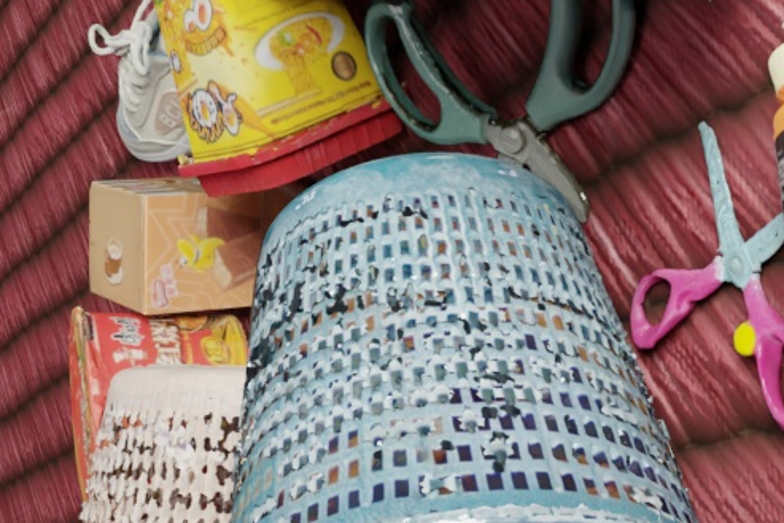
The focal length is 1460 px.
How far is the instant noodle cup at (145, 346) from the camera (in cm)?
95.2
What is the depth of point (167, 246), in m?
0.93
